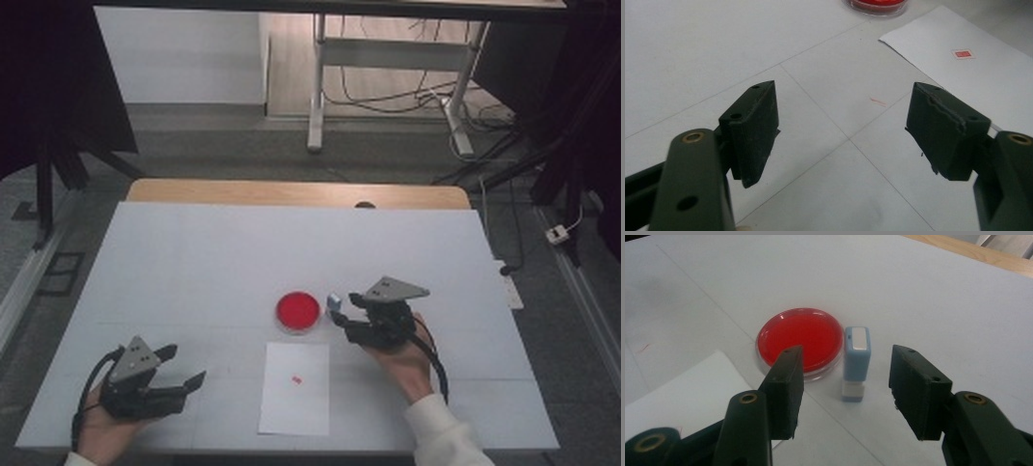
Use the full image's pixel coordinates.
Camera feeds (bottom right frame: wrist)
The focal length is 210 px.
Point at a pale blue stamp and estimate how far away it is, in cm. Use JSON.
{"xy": [855, 362], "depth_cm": 13.2}
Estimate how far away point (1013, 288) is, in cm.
24.8
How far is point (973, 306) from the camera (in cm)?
22.8
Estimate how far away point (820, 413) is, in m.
0.16
